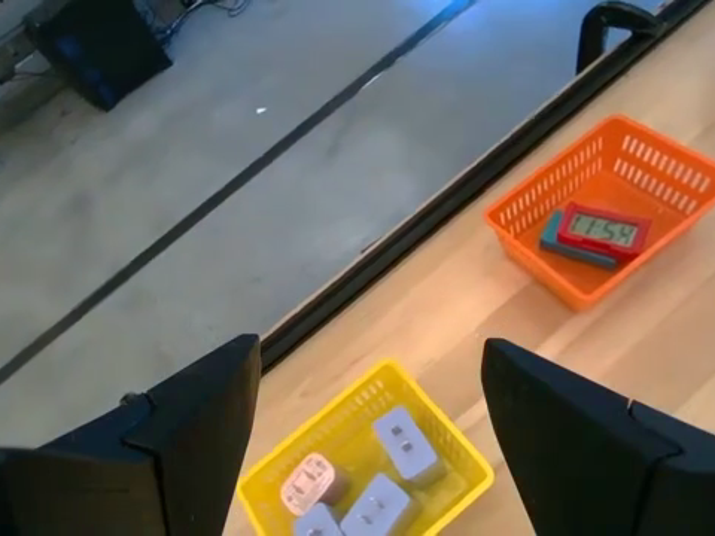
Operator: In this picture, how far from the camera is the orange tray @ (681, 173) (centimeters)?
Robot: Around 40.4 cm.
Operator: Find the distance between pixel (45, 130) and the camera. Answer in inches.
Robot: Estimated at 100.8 in.
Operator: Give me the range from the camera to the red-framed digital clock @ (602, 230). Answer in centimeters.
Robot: About 40.5 cm from the camera.
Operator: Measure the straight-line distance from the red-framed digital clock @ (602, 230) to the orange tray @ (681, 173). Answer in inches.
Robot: Approximately 3.0 in.
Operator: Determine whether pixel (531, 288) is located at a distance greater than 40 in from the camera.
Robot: no
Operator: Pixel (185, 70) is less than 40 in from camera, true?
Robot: no
